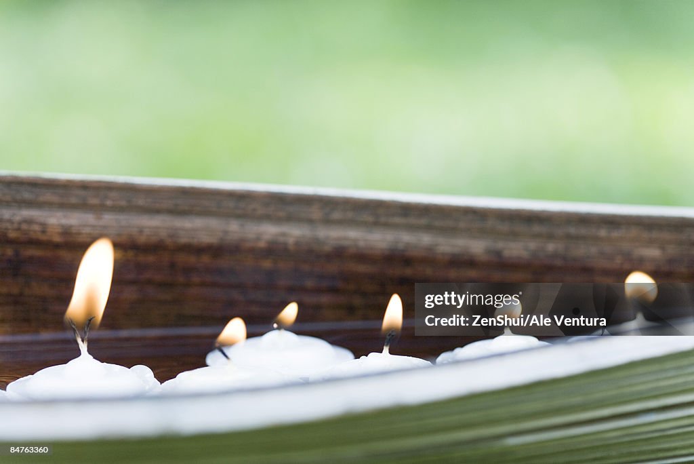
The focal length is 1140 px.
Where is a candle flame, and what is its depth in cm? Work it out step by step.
Pixel: (92, 284)
Opposite edges: (80, 326), (105, 237)
Apparent span = sqrt((105 - 80)^2 + (326 - 237)^2) = 92 px
Physical span ≈ 2.6 cm
Distance from the camera = focal length * physical span / apparent span = 1140 * 2.6 / 92 = 32.2 cm
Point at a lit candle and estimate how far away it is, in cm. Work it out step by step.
Pixel: (86, 365)
Opposite edges: (78, 397), (106, 238)
Apparent span = sqrt((106 - 78)^2 + (397 - 238)^2) = 161 px
Physical span ≈ 4.3 cm
Distance from the camera = focal length * physical span / apparent span = 1140 * 4.3 / 161 = 30.4 cm
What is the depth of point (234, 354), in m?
0.353
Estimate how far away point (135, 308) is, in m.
0.390
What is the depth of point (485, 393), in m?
0.201
